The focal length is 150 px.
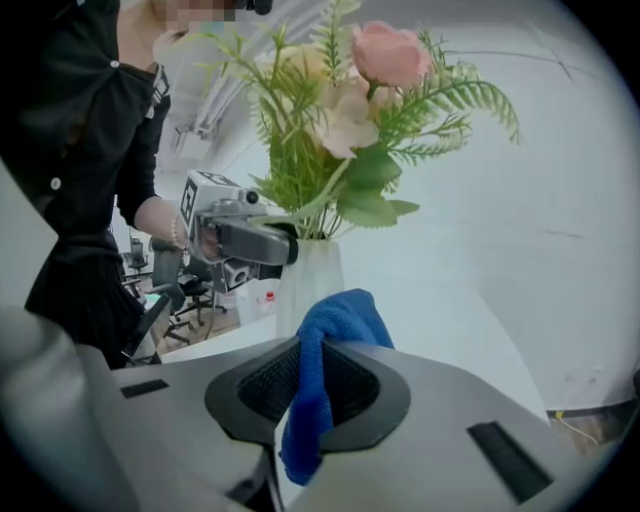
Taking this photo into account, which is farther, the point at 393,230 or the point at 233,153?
the point at 233,153

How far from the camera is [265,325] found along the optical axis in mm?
362

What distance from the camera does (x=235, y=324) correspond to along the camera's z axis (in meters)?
1.53

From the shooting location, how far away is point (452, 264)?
2.010 feet

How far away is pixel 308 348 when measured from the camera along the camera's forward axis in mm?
95

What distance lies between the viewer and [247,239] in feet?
0.38

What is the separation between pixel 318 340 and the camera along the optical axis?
0.10m

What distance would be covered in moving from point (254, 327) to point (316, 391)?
32.6 cm

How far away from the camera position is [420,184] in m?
0.66

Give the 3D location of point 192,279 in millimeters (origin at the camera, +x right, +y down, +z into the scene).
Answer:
(-1512, 276, 1526)

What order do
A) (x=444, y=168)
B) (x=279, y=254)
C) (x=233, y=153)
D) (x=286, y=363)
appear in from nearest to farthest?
(x=286, y=363) < (x=279, y=254) < (x=444, y=168) < (x=233, y=153)

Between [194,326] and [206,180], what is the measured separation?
6.967 feet

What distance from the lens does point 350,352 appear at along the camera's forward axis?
7.9 centimetres

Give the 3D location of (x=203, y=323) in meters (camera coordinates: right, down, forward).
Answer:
(-1.402, 0.816, 1.524)

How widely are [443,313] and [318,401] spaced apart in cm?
77.1

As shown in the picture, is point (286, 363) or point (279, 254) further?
point (279, 254)

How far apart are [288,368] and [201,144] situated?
11.740ft

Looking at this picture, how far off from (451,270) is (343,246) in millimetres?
605

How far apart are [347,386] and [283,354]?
0.137 ft

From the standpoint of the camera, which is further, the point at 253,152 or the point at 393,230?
the point at 253,152

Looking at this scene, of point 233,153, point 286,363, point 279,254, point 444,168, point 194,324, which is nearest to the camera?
point 286,363

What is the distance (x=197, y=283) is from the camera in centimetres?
155.9

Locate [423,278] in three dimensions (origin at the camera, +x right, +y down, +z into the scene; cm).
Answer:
(52.5, 11.3, 70.0)
